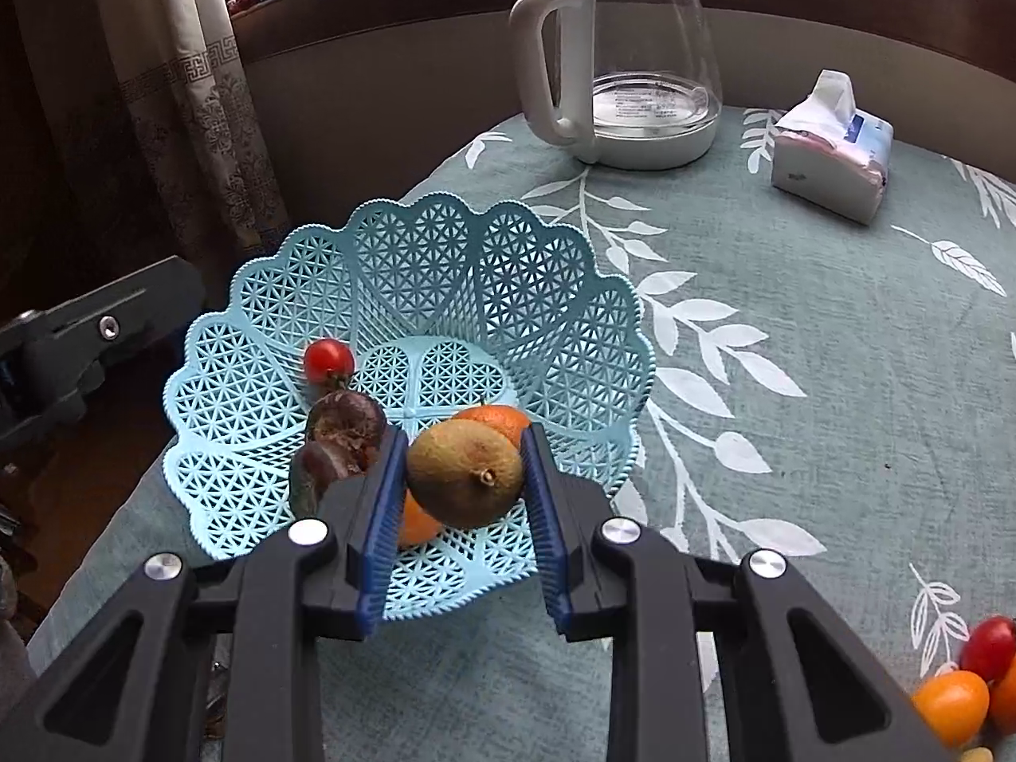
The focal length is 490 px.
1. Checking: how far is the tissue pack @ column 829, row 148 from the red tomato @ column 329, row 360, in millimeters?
369 mm
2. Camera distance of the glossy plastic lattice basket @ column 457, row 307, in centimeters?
27.5 cm
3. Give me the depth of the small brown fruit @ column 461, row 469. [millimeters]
105 mm
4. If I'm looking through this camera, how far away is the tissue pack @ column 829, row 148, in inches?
10.8 in
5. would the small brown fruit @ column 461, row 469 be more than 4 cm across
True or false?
false
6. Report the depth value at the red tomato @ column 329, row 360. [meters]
0.241 m
